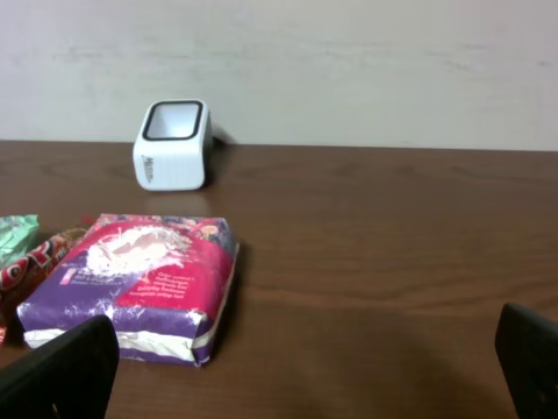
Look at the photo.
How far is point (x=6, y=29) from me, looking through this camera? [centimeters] about 59.2cm
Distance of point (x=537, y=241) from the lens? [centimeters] about 37.4cm
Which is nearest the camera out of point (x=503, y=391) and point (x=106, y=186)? point (x=503, y=391)
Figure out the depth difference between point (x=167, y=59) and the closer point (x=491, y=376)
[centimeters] about 32.3cm
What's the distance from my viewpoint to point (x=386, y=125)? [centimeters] about 57.7cm
